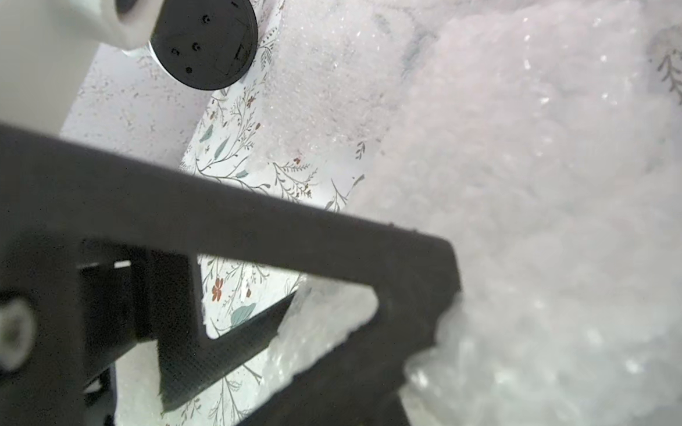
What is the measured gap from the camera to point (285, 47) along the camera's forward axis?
15.01 inches

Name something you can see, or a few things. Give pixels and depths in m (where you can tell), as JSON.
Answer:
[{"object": "bubble wrap", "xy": [552, 196]}, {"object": "small alarm clock", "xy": [203, 27], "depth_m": 0.395}]

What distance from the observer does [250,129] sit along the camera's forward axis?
38.5 centimetres

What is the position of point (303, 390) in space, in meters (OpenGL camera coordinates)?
(-0.006, -0.025, -0.063)

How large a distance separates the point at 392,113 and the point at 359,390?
0.195 meters

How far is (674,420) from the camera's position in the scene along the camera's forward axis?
11.7cm

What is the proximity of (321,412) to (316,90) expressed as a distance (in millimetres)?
279

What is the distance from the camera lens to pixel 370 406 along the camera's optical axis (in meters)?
0.070

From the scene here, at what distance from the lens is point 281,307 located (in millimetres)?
145

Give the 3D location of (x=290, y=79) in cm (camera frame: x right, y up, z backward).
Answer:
(-4.7, 11.7, -35.2)

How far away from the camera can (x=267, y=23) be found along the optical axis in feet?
1.432

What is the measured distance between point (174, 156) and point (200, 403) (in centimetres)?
37.9

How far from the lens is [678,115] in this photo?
0.131m

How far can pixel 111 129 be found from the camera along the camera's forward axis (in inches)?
20.81

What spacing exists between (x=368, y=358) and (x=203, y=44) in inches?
16.16
